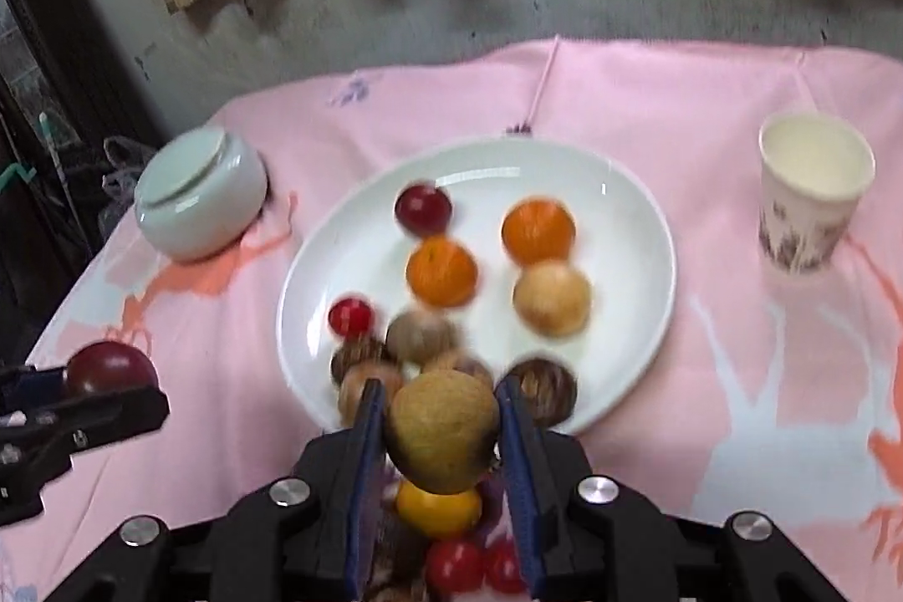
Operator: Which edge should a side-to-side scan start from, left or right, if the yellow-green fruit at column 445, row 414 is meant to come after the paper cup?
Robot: right
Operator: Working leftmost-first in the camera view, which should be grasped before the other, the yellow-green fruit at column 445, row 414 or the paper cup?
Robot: the yellow-green fruit
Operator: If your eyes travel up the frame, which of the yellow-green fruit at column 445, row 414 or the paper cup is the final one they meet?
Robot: the paper cup
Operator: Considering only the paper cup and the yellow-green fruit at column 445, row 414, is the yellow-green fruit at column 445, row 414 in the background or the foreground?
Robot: the foreground
